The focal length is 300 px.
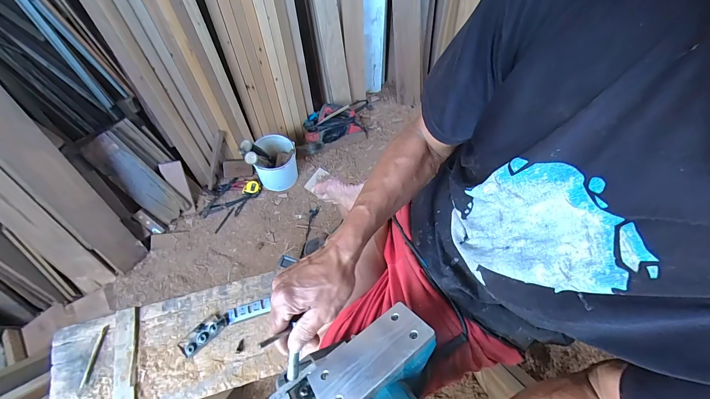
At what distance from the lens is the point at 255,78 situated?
3.867 feet

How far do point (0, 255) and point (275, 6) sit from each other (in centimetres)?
115.3

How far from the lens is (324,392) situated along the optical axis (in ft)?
1.178

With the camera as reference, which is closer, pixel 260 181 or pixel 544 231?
pixel 544 231

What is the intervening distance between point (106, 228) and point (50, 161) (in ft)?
0.859

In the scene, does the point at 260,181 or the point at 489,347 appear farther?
the point at 260,181

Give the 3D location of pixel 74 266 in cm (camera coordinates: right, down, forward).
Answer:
(-96.5, 23.2, 103.5)

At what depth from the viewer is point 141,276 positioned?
111.2cm

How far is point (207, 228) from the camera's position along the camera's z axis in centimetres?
126.1

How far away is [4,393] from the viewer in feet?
2.604

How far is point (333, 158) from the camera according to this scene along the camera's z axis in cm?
143.3

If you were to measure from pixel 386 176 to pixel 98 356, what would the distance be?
0.621 meters

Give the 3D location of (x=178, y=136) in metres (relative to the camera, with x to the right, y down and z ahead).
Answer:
(-0.675, -0.243, 1.151)

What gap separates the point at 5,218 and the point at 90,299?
360 mm

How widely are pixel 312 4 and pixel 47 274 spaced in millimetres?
1290

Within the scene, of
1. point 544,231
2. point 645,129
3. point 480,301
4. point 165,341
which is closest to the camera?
point 645,129

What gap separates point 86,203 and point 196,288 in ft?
1.490

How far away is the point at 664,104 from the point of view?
17.5cm

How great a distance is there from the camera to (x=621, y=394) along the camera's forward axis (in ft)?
0.962

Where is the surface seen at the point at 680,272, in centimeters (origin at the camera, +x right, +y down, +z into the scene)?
(21.2, 4.7, 19.6)

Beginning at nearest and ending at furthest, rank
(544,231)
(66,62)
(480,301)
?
(544,231), (480,301), (66,62)

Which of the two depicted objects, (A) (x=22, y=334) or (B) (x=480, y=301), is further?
(A) (x=22, y=334)

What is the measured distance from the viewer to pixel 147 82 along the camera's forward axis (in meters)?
0.983
